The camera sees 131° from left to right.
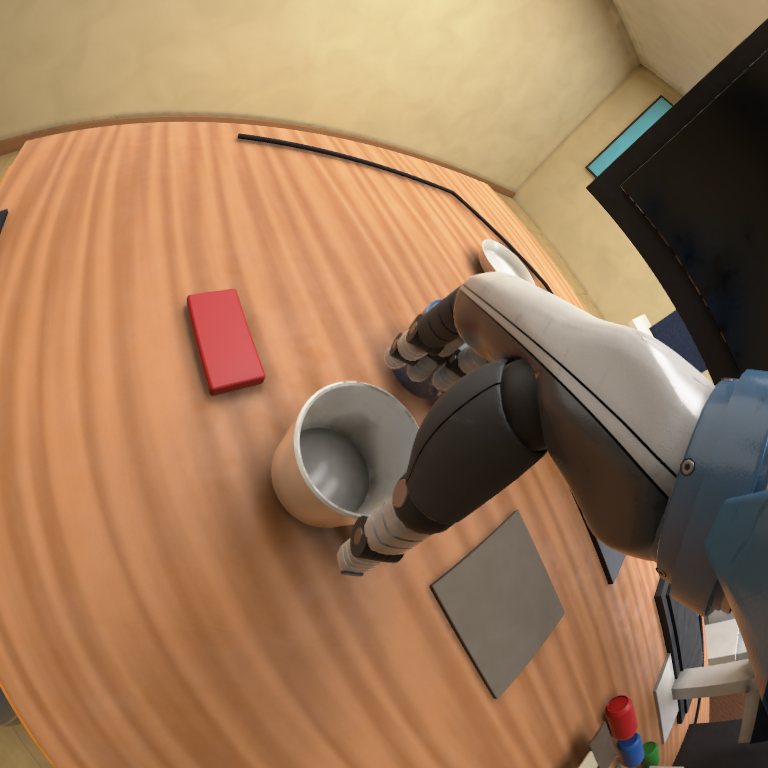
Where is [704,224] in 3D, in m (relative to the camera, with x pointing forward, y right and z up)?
(0.285, 0.463, 0.231)

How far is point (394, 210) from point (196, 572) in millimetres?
698

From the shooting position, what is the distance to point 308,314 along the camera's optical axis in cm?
40.6

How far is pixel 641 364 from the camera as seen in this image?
66 mm

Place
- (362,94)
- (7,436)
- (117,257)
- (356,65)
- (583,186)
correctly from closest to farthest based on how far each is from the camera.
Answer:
(7,436) → (117,257) → (356,65) → (362,94) → (583,186)

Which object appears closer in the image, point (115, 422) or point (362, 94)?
point (115, 422)

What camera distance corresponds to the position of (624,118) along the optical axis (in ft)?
8.16

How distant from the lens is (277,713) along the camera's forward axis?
18.4 cm

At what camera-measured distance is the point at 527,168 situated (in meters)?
3.67

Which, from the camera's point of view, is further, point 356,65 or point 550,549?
point 356,65

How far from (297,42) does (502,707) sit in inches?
117.89

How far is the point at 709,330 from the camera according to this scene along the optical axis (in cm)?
34.1

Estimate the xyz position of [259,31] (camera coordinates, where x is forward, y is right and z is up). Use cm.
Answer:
(115.9, -78.6, 222.4)

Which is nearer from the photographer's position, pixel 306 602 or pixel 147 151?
pixel 306 602

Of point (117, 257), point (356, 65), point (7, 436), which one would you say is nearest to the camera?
point (7, 436)

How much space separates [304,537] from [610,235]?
4.64m

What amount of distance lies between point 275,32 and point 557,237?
13.234ft

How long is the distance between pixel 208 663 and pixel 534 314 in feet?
1.10

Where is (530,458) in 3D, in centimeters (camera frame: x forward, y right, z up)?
(10.0, 4.8, -2.4)

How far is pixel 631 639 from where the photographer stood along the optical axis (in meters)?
0.43

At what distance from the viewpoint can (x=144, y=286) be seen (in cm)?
30.7

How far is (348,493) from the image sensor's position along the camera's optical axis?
32.1cm

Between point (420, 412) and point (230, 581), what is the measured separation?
29.3 centimetres
